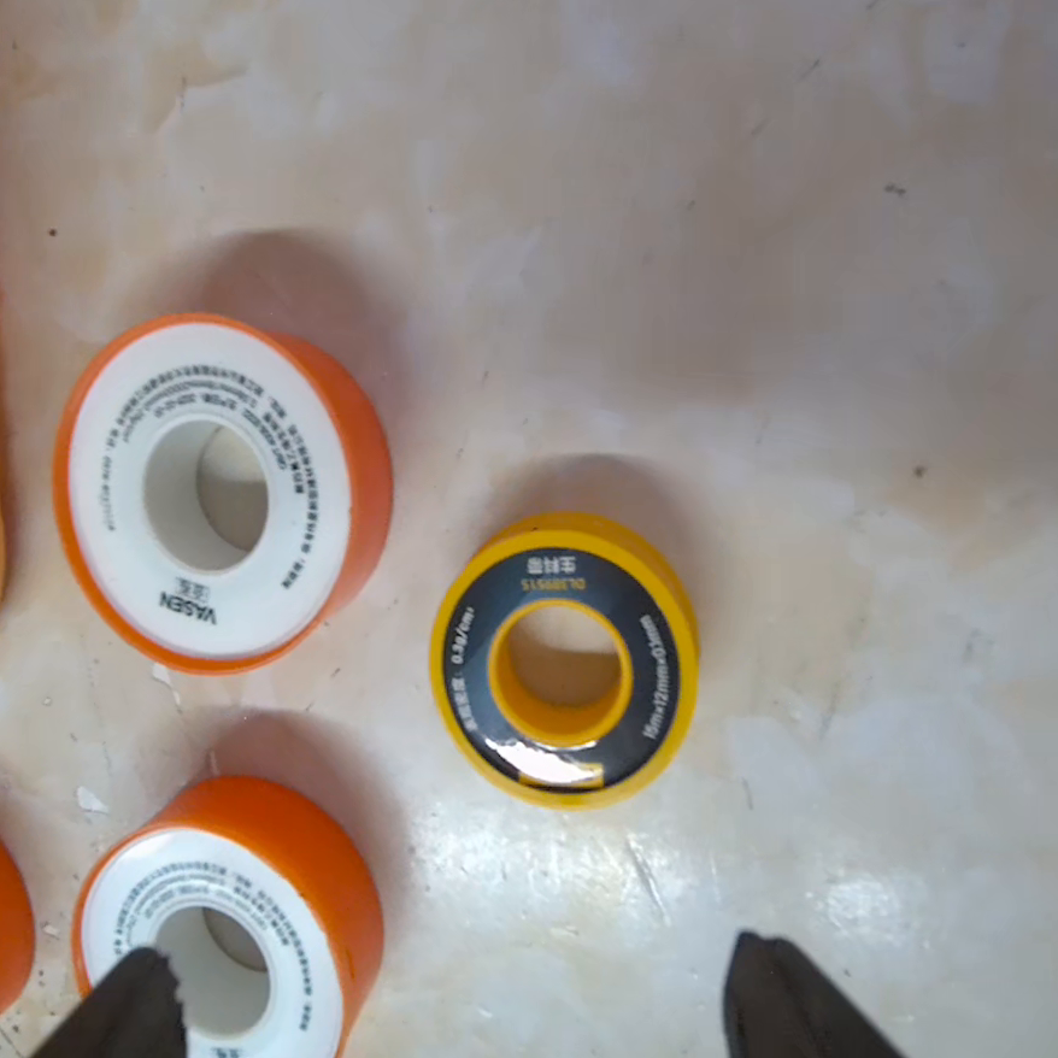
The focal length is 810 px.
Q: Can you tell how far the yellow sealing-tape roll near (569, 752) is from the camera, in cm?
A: 17 centimeters
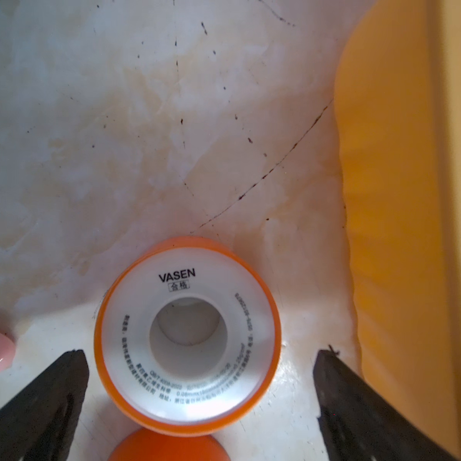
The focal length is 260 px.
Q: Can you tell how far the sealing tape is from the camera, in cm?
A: 9 centimeters
